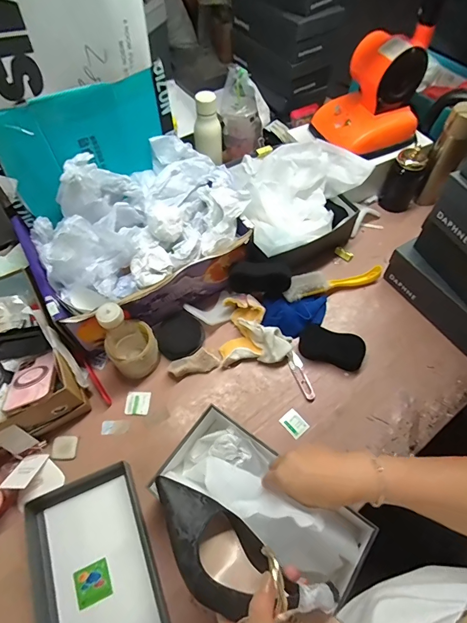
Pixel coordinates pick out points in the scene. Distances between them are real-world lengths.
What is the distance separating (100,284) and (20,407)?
0.804 feet

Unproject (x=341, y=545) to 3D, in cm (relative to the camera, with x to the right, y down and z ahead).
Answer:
(15.0, 32.4, 50.4)

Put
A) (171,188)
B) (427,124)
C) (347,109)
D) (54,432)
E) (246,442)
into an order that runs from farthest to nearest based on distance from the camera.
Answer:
(427,124)
(347,109)
(171,188)
(54,432)
(246,442)

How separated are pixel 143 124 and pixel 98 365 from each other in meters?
0.487

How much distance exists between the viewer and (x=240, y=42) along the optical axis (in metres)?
1.086

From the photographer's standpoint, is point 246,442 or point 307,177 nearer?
point 246,442

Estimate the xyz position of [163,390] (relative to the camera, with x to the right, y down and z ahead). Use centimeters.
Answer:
(-13.4, 15.1, 69.6)

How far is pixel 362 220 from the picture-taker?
0.909 m

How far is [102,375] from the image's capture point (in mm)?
698

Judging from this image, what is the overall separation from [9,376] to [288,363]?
51.7 centimetres

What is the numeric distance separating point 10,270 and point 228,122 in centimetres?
60.5

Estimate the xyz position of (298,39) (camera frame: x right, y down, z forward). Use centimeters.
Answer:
(15.9, -67.0, 89.4)

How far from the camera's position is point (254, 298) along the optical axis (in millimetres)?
760

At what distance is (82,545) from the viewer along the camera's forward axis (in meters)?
0.566

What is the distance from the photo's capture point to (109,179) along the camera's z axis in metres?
0.705

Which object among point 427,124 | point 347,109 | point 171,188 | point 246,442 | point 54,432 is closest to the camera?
point 246,442

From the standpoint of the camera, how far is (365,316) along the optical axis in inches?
30.39

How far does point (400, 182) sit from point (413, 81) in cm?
21.3

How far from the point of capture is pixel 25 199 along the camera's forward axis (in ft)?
2.344

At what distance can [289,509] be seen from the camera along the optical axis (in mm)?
412

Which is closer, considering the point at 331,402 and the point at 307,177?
the point at 331,402

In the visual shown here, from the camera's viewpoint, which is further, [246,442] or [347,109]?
[347,109]

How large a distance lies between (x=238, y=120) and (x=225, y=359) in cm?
58.2
